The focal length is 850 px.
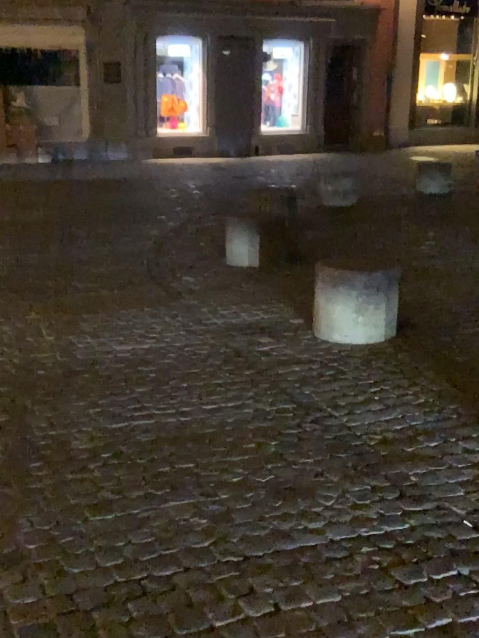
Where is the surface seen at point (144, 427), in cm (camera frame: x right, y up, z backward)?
(-40, -46, -356)

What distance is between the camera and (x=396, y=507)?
2953 mm

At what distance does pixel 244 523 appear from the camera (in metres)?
2.79

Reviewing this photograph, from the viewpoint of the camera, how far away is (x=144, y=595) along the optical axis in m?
2.36

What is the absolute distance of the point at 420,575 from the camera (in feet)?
8.31

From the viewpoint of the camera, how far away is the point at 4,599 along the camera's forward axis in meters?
2.32

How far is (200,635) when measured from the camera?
219 cm

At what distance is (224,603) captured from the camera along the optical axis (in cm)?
234

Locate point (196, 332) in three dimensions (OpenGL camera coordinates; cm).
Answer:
(-25, -8, -498)

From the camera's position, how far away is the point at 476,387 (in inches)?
162

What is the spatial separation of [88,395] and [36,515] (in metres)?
1.16

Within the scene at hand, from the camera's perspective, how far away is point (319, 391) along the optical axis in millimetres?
4064

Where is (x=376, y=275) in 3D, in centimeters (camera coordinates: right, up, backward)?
(79, 25, -501)
